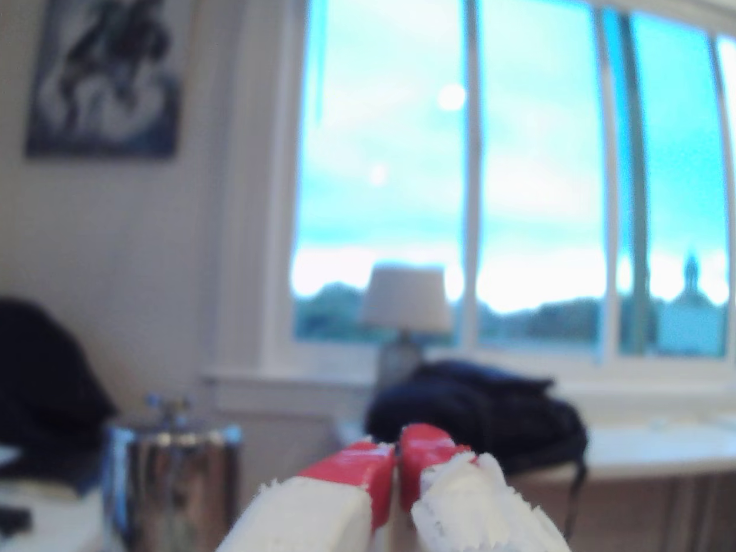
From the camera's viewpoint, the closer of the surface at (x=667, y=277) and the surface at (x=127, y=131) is the surface at (x=127, y=131).
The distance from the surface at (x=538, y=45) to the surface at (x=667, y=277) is 0.51 meters.
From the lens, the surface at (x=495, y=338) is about 1.25 meters away.
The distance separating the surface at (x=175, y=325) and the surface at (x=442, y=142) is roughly 0.55 meters.
